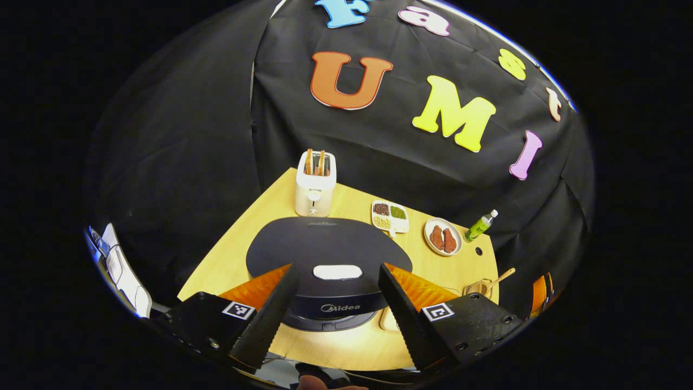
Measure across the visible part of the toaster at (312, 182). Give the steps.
Real size ≈ 10.8 cm
Edges: (296, 181), (335, 185)
Size in the image = √((335 - 296)² + (185 - 181)²) = 39 px
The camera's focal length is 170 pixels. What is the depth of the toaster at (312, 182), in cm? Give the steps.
Depth = focal length · real size / size in the image = 170 · 10.8 / 39 = 47.1 cm
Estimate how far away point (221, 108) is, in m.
0.457
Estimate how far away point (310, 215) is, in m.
0.515
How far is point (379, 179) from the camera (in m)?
0.754
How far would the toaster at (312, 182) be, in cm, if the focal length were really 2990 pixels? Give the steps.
Depth = focal length · real size / size in the image = 2990 · 10.8 / 39 = 828.0 cm
